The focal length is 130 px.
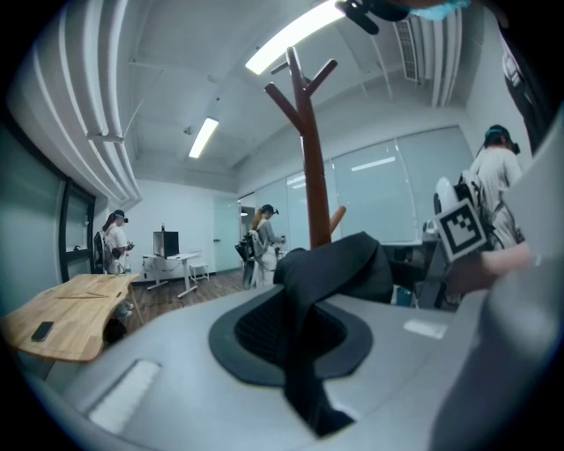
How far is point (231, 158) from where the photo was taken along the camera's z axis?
12.290ft

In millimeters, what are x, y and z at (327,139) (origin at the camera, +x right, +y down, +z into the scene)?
(882, -1685, 2332)

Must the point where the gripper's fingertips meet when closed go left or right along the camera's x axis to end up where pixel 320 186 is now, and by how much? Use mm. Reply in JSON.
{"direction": "right", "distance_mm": 44}

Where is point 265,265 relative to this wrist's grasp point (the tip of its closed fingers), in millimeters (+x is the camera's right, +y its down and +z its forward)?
(-274, 584, 1842)

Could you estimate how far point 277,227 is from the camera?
10.328 feet

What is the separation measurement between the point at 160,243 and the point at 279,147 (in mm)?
3443

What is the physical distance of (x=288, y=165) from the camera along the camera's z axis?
2.981 meters

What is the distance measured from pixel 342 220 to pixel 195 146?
122.54 inches

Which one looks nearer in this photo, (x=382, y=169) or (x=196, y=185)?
(x=382, y=169)

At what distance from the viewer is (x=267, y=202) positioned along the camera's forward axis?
11.258ft

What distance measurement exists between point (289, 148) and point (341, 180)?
1.584 metres

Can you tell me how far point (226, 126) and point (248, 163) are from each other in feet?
5.463

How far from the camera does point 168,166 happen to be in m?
2.867

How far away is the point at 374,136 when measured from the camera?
68.81 inches

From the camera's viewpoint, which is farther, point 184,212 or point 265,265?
point 184,212

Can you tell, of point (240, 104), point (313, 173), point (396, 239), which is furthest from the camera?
point (240, 104)

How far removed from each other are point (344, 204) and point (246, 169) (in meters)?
3.377

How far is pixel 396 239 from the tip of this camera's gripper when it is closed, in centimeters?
221.2

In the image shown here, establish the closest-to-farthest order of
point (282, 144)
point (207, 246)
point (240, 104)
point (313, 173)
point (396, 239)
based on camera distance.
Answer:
1. point (313, 173)
2. point (396, 239)
3. point (240, 104)
4. point (282, 144)
5. point (207, 246)

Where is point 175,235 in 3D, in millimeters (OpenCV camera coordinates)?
(-2310, 259, 2402)

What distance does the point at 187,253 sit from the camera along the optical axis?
3143 millimetres

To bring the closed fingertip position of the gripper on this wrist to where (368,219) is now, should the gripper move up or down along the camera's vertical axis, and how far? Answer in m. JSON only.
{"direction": "up", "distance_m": 0.114}

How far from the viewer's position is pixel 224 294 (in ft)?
8.065

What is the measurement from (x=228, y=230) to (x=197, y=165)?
2.292 m

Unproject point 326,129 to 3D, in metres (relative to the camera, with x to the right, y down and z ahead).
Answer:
(0.888, -1.951, 2.328)

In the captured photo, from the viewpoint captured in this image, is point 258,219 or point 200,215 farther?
point 200,215

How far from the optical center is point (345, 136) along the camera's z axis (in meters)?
2.095
